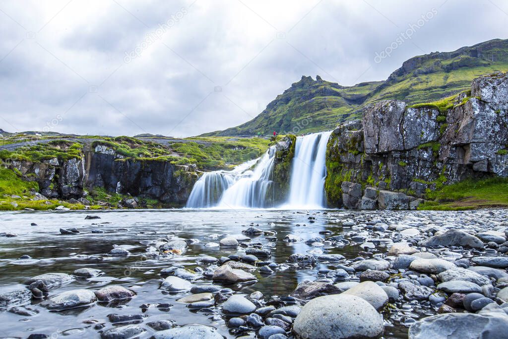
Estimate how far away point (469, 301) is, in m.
4.602
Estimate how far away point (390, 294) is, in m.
5.197
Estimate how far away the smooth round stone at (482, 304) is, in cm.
438.3
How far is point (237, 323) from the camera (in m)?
4.211
